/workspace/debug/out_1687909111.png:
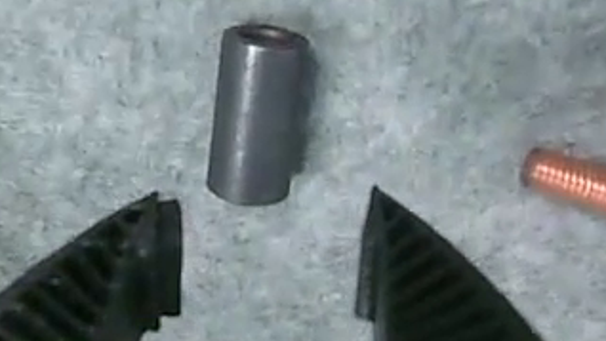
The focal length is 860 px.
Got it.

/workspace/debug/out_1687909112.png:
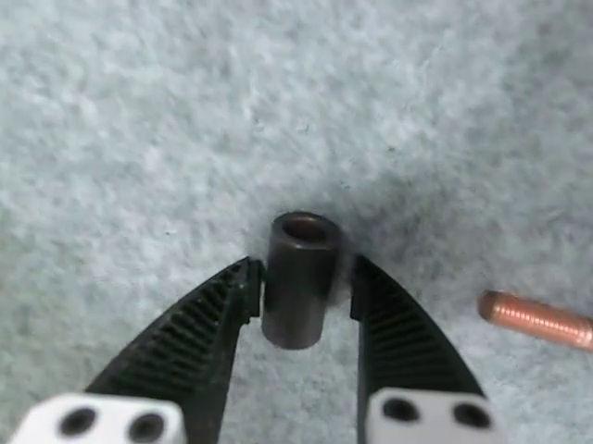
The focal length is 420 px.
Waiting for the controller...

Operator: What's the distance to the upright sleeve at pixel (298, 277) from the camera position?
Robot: ~0.116 meters
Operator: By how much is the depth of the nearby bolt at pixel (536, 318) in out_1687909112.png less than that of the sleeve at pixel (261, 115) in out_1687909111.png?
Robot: 0.048 meters
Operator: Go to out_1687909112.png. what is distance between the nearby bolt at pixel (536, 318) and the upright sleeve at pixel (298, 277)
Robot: ~0.072 meters
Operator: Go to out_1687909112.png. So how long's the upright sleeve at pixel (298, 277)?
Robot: ~0.043 meters
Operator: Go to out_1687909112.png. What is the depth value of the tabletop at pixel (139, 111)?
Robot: ~0.110 meters
